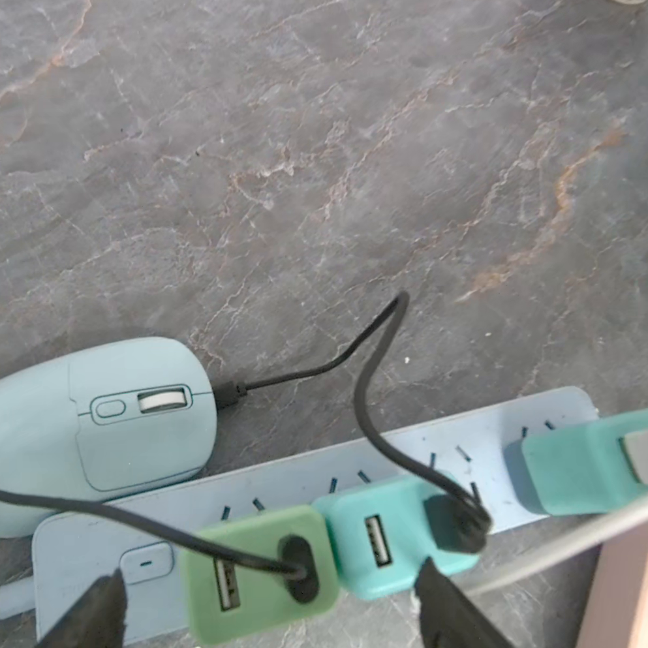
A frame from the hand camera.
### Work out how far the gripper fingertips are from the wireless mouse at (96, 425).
~94 mm

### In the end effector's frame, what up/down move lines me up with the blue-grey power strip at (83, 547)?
down: 42 mm

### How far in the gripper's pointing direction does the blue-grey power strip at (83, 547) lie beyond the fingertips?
~46 mm

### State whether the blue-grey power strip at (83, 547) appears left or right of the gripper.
left

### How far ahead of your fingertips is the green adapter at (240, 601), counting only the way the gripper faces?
~11 mm

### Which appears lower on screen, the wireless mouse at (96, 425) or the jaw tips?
the jaw tips

